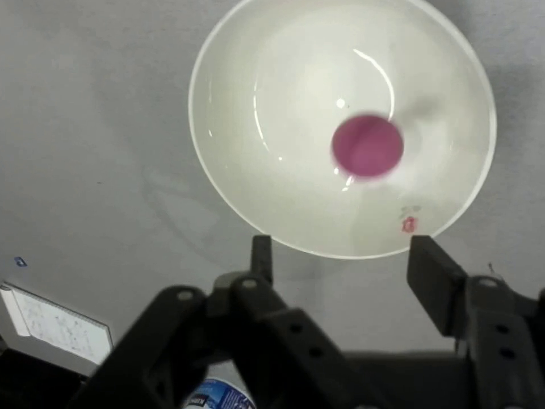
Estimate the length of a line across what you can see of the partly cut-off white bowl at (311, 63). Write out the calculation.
Physical size ≈ 17.8 cm
Opposite edges: (191, 129), (495, 129)
Apparent size = 495 - 191 = 304 px
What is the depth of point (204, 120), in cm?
28.0
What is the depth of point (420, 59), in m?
0.245
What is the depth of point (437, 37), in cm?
20.9
